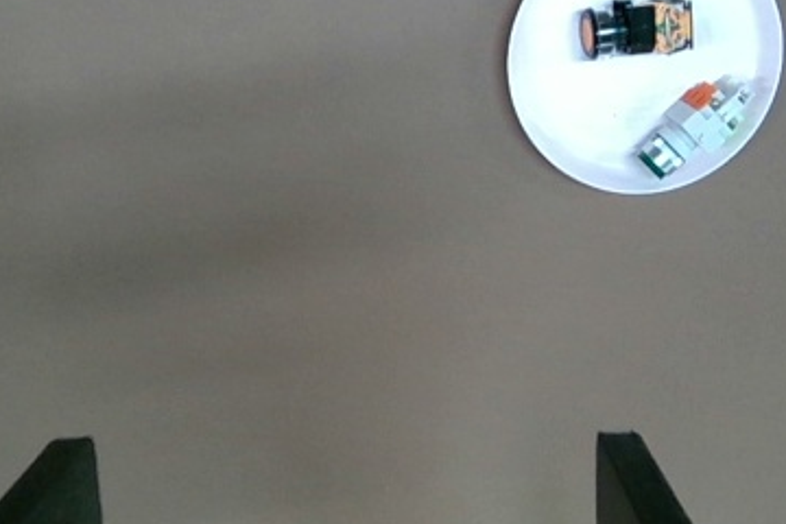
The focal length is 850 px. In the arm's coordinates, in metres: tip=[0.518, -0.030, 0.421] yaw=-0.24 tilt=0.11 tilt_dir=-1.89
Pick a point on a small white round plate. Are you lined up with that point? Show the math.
Small white round plate: pixel (584, 108)
Where the gripper would land: (385, 92)
Offset right in the image ≈ 0.137 m
Offset up in the image ≈ -0.013 m
Image right, in the arm's axes = (cos(yaw), sin(yaw)) = (cos(-0.24), sin(-0.24)) = (0.971, -0.238)
Image up, in the arm's axes = (-sin(yaw), cos(yaw)) = (0.238, 0.971)
Move = offset right × image right + offset up × image up = 0.137 × (0.971, -0.238) + (-0.013) × (0.238, 0.971) = (0.130, -0.045) m
Target = tip + move = (0.518, -0.030) + (0.130, -0.045) = (0.648, -0.075) m
Distance to move = √(0.130² + (-0.045)²) = 0.138 m
Lined up (within 0.02 m)? 0.138 ≥ 0.02, so no
